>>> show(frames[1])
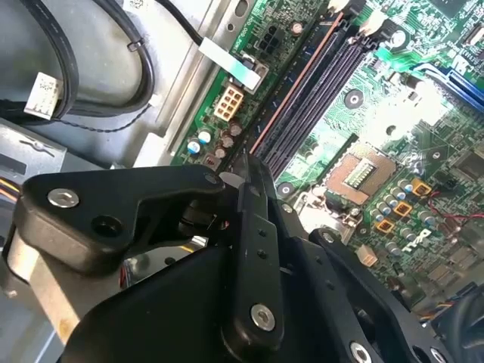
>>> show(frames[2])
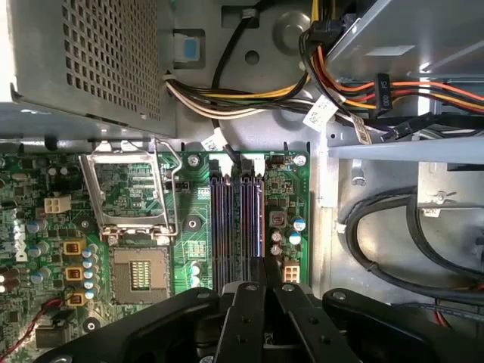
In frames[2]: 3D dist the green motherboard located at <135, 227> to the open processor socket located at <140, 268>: 3.1 cm
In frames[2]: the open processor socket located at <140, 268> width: 4.1 cm
